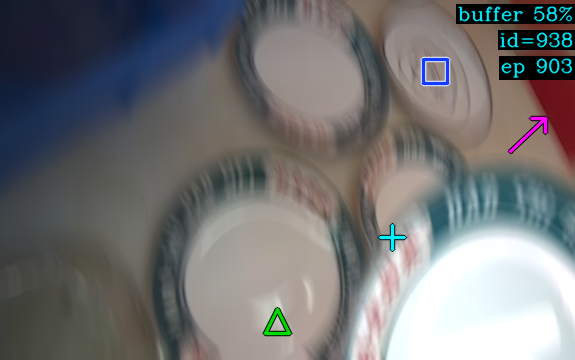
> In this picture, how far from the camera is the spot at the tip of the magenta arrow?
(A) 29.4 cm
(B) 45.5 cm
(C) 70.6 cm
(C)
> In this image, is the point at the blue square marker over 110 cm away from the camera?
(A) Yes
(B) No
(B)
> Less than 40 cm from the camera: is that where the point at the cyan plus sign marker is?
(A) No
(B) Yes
(B)
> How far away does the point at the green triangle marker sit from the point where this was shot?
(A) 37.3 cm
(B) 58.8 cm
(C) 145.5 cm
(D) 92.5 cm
(A)
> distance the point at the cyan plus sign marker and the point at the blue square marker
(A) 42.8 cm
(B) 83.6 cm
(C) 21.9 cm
(A)
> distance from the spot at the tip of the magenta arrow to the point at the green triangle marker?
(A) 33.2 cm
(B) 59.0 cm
(B)
